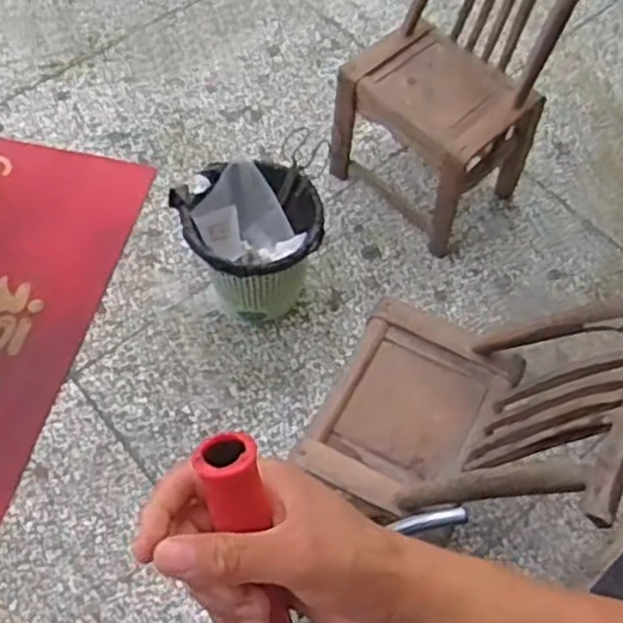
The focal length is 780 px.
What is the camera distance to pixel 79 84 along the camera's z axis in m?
2.089

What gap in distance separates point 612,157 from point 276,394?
43.66 inches

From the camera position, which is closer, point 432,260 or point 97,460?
point 97,460

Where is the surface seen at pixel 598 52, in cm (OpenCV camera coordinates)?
(83.6, -75.7, 228.9)

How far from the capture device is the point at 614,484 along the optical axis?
34.69 inches

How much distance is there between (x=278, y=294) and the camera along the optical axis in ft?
5.780

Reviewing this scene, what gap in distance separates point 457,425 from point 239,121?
1.107m

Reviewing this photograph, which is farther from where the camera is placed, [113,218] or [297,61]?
[297,61]

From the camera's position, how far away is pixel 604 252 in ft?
6.247

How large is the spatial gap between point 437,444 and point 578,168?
107.6cm

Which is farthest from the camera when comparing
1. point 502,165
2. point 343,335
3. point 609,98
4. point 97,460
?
point 609,98

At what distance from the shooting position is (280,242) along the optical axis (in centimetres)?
164.9

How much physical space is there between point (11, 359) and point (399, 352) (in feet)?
2.772

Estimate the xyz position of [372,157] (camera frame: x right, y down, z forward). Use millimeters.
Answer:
(157, -398, 2020)

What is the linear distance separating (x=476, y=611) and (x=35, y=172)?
1.798 metres

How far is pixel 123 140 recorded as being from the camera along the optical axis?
1.994m

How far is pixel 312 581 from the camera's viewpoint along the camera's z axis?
1.103 feet

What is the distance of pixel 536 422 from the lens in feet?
3.620

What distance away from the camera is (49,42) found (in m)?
2.169

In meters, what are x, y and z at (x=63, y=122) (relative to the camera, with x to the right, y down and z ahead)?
(-0.638, -0.487, 2.003)

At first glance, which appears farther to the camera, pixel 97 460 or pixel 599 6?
pixel 599 6

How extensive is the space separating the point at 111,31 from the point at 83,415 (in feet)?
3.870

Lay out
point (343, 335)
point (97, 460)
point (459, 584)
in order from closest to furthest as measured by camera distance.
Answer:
1. point (459, 584)
2. point (97, 460)
3. point (343, 335)
